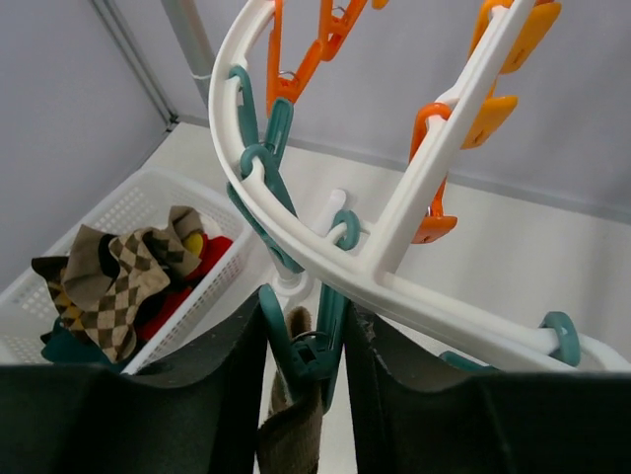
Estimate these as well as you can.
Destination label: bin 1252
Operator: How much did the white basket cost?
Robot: I can't tell what the basket cost from a photo.
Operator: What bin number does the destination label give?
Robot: The destination label gives bin 1252.
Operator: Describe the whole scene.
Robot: A dark gripper is at the bottom of the view, by a teal clip and a piece of brown cloth, under a curved white hanging rack. More teal and orange clips hang from the rack. On the left, a white plastic basket holds a pile of fabric items, including a checkered one, on a pale surface with grey panels behind it.
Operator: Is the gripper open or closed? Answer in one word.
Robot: Closed
